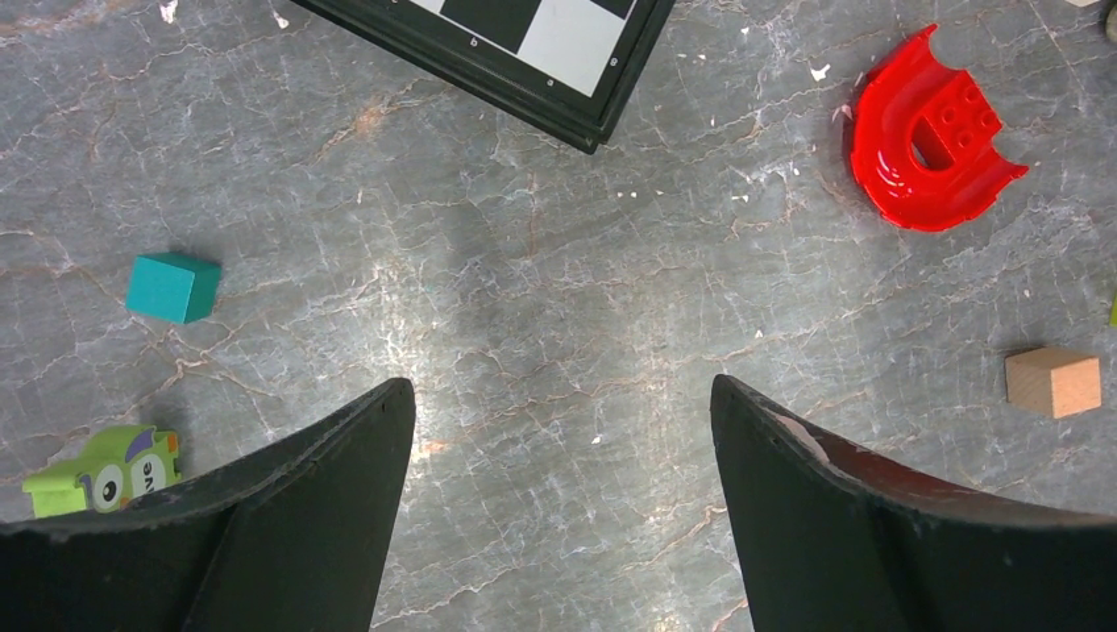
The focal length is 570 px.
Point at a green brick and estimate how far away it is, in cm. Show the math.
Position in the image: (173, 289)
Opposite edges: (165, 319), (181, 255)
Apparent size = sqrt((181 - 165)^2 + (319 - 255)^2) = 66 px
True size: about 2.9 cm
Depth = focal length * true size / apparent size = 570 * 2.9 / 66 = 25.0 cm
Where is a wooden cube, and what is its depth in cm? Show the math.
Position in the image: (1053, 374)
Opposite edges: (1051, 347), (1056, 418)
Apparent size = sqrt((1056 - 1051)^2 + (418 - 347)^2) = 71 px
True size: about 4.1 cm
Depth = focal length * true size / apparent size = 570 * 4.1 / 71 = 32.9 cm
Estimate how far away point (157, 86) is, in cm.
25.8
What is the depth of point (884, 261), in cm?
31.8
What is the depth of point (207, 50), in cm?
25.9
